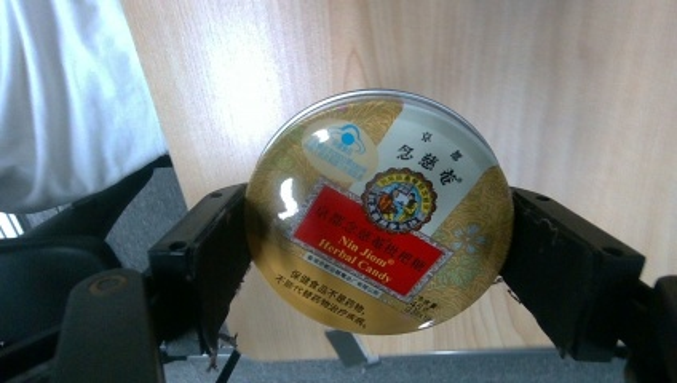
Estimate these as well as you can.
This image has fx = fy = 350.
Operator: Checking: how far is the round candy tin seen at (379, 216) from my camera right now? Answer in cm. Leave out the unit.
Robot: 8.3
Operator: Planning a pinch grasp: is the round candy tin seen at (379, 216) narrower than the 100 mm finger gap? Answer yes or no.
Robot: yes
